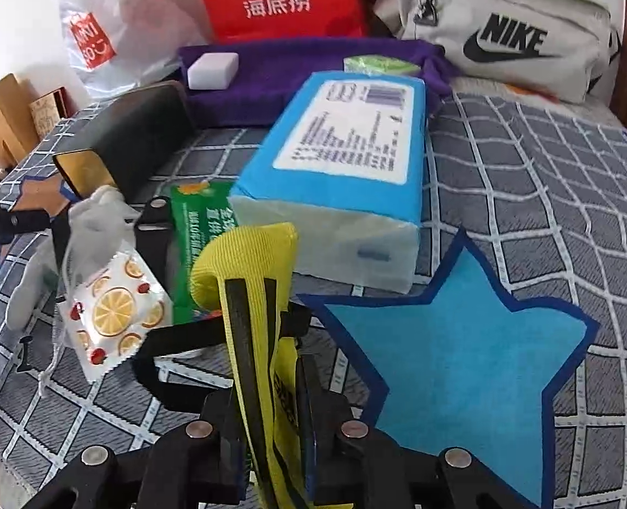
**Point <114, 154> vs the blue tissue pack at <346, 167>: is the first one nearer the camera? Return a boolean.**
False

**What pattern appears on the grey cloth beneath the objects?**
The grey cloth has a grid pattern of white lines.

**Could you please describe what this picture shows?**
A black robotic gripper holds a yellow fabric item with black stripes above a grey patterned cloth on which various packets, boxes and a blue star shape are lying, with bags in the background.

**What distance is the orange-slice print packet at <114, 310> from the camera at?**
156mm.

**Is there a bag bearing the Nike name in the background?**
Yes, a light-coloured bag with the Nike name is visible in the background.

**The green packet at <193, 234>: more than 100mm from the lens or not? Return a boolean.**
True

